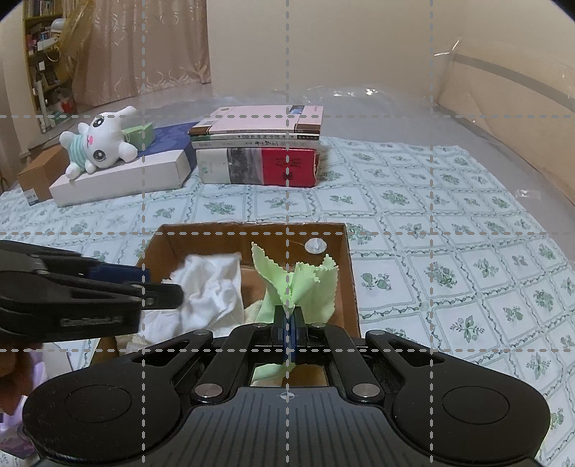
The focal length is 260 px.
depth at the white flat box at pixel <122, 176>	0.440 m
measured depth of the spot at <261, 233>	0.290 m
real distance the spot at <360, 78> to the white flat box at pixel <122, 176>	1.164 m
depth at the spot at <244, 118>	0.457 m
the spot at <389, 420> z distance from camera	0.046 m
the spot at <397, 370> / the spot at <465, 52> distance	1.542 m
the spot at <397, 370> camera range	0.062 m
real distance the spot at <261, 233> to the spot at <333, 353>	0.223 m
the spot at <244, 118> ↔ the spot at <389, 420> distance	0.507 m
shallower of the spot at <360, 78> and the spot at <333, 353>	the spot at <333, 353>
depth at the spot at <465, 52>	0.838 m
